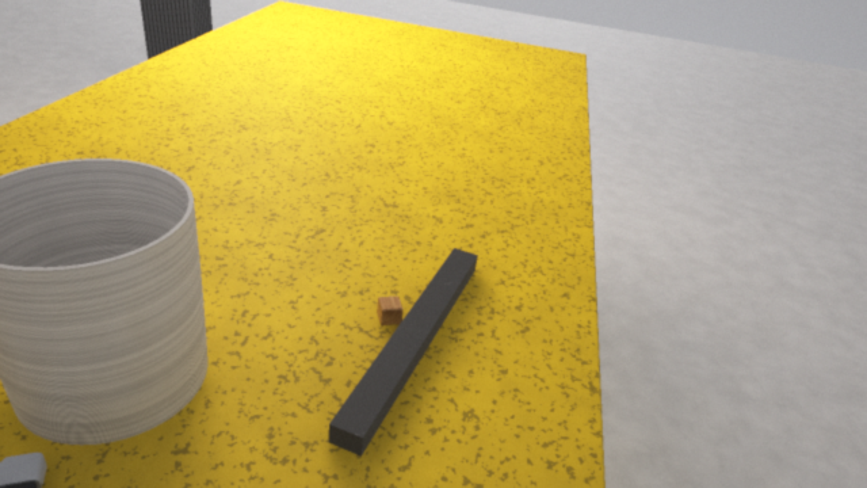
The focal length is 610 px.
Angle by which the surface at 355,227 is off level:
0°
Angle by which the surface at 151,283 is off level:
90°
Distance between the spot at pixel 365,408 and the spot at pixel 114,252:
21.6 cm
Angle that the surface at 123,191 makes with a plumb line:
0°
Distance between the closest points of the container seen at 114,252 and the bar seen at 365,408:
10.0 cm
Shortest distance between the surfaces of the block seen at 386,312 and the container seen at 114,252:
13.4 cm
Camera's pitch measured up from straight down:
57°
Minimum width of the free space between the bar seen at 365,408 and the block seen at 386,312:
0.6 cm
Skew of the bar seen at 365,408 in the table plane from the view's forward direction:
17°
